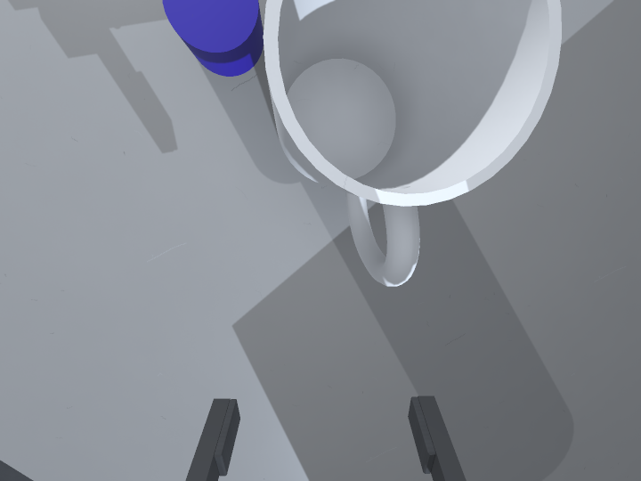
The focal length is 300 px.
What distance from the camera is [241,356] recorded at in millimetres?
191

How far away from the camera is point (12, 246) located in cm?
16.2

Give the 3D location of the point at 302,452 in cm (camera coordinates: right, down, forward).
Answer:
(-1.3, 14.9, 21.3)

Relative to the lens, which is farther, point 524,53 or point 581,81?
point 581,81

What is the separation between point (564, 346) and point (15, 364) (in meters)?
0.355

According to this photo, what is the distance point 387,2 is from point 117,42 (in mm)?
130

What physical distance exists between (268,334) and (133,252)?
9.1 centimetres

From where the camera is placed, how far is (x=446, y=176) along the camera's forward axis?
86mm

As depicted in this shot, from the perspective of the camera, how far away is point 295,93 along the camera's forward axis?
15.8 cm

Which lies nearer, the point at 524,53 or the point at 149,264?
the point at 524,53

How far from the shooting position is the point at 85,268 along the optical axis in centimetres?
16.9

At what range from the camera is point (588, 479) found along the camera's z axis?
252 millimetres

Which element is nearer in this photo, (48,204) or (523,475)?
(48,204)

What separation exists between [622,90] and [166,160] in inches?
10.51

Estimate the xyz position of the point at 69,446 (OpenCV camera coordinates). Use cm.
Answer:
(-15.8, 13.0, 19.2)

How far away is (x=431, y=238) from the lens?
188 mm

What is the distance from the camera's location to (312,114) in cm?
16.1
